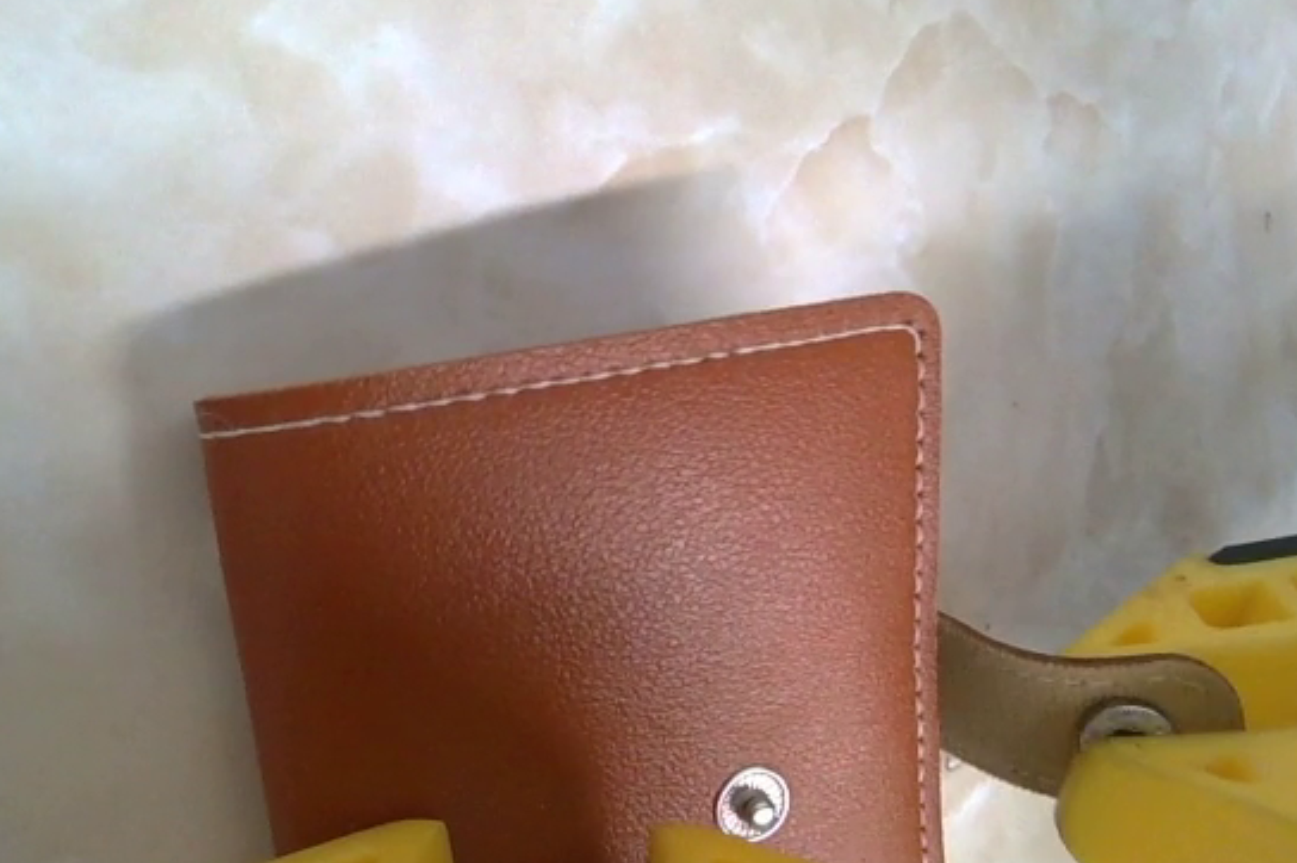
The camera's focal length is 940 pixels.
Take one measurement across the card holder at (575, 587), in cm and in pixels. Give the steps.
Actual span ≈ 7.4 cm
Edge pixels: (261, 769), (935, 664)
Span in pixels = sqrt((935 - 261)^2 + (769 - 664)^2) = 682 px
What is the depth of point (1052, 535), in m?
0.176
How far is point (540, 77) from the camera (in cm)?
10.6
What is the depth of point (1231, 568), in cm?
13.5
